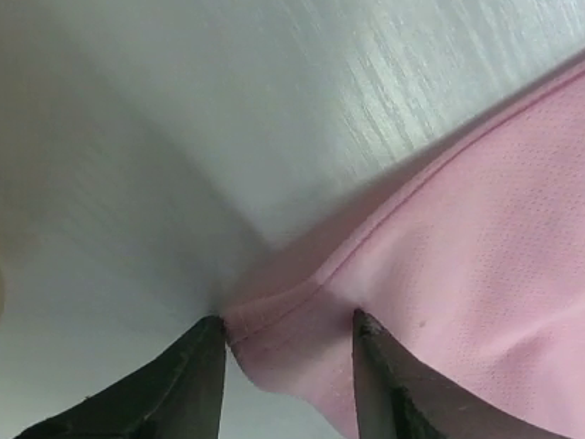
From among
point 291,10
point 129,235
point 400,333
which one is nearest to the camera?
point 291,10

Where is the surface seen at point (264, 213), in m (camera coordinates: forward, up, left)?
(0.132, 0.001, 0.007)

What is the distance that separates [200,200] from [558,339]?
11.5 cm

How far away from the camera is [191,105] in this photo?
0.117m

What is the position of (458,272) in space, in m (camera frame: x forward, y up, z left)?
(0.148, -0.014, -0.044)

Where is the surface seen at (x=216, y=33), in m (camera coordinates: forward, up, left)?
(0.111, 0.036, 0.015)

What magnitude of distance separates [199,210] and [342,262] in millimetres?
39

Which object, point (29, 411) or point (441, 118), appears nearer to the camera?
point (441, 118)

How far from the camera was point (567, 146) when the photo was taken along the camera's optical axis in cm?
13.1

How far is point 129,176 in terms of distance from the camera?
0.408ft

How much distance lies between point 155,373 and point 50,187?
52 millimetres

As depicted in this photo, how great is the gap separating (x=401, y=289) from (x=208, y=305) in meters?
0.052

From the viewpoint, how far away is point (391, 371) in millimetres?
99

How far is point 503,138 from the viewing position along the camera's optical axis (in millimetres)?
128

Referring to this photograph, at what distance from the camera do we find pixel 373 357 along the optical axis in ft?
0.355

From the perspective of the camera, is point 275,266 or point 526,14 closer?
point 526,14

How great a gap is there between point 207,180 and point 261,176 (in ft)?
0.040

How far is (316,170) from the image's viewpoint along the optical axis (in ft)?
0.420

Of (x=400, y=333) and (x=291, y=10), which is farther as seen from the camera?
(x=400, y=333)

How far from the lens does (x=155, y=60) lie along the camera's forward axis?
112 mm

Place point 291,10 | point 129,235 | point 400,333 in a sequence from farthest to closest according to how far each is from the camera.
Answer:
point 400,333, point 129,235, point 291,10

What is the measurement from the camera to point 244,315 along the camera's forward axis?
0.148 metres
